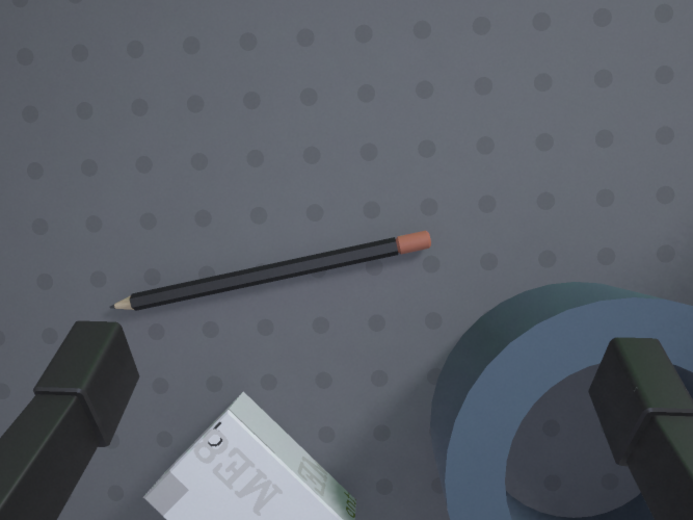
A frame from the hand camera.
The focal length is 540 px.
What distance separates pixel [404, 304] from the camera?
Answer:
21.2 cm
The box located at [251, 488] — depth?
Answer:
19.5 cm
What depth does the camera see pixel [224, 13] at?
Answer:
20.9 cm
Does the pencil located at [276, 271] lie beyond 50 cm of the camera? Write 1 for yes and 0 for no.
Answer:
0
